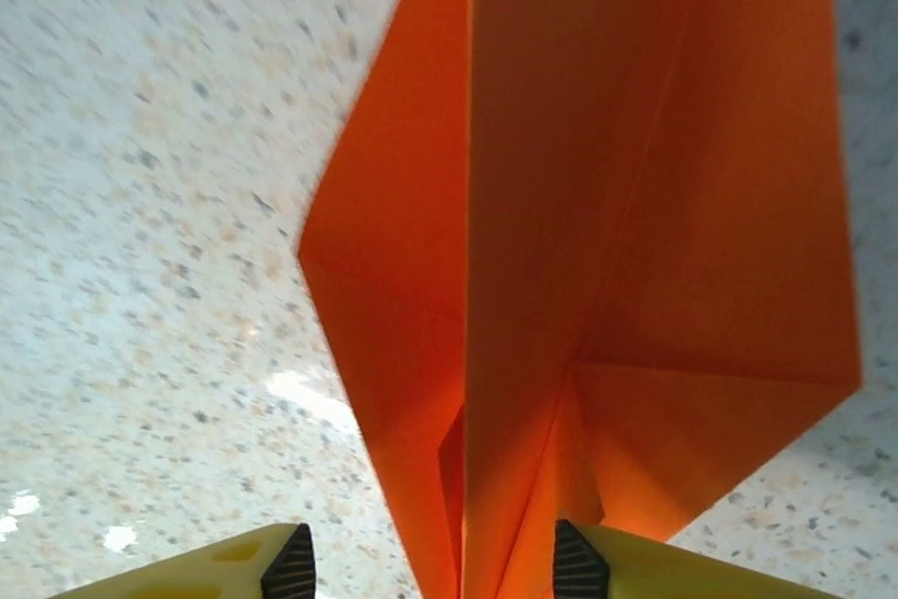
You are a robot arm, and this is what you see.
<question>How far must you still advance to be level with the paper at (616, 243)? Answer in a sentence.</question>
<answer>The axial distance from the jaws to the paper at (616, 243) is 3.1cm.</answer>
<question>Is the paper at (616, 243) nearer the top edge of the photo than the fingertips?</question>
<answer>Yes.</answer>
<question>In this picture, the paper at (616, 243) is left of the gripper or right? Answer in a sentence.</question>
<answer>To reach the paper at (616, 243), the hand has to go right.</answer>
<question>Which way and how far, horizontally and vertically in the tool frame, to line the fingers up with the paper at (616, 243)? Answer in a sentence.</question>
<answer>The alignment correction needed for the paper at (616, 243) in the end effector's frame is 3.2cm to the right and 4.2cm up.</answer>
